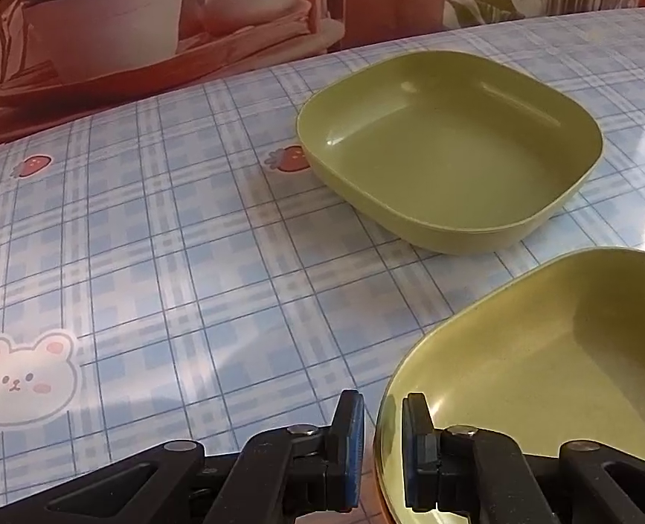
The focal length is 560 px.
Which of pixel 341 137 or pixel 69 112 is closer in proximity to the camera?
pixel 341 137

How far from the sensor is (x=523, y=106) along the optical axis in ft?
1.022

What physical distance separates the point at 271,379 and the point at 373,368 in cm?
4.2

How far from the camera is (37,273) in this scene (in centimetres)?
27.5

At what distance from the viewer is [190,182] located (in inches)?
12.35

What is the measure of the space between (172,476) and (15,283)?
240mm

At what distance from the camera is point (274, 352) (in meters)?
0.235

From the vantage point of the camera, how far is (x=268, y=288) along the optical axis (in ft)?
0.847

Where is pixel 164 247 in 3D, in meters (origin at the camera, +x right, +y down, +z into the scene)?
(-0.082, -0.008, 0.281)

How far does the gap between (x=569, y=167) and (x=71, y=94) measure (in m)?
0.424

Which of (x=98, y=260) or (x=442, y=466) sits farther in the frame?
(x=98, y=260)

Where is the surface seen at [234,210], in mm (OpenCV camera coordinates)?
(-47, -28, 296)

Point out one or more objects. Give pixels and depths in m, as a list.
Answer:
- bench [129, 253]: 0.280 m

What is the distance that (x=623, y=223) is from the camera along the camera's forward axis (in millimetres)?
269

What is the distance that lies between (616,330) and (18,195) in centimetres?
34.5

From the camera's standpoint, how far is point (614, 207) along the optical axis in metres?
0.278

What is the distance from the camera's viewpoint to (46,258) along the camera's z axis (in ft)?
0.926

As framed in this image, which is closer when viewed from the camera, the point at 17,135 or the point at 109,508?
the point at 109,508
